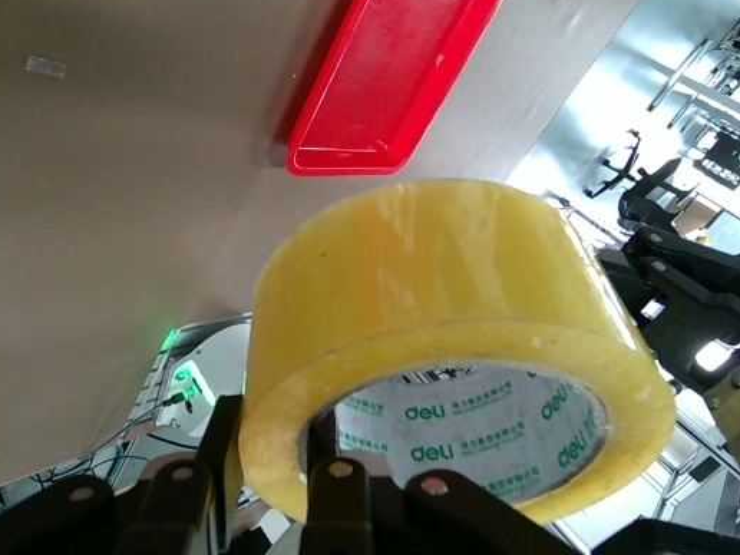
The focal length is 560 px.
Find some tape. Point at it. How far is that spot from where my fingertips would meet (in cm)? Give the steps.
Where the fingertips would meet: at (276, 427), depth: about 16.4 cm
Tape: at (445, 311), depth: about 11.1 cm
Forward = object depth - fingertip depth = 11.1 - 16.4 = -5.3 cm
Right of the fingertips: about 3.7 cm
Down from the fingertips: about -4.3 cm
Straight-line distance = sqrt(forward^2 + right^2 + down^2) = sqrt((-5.3)^2 + 3.7^2 + (-4.3)^2) = 7.8 cm
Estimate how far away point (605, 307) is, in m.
0.12
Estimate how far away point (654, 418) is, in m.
0.13
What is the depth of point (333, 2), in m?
0.61
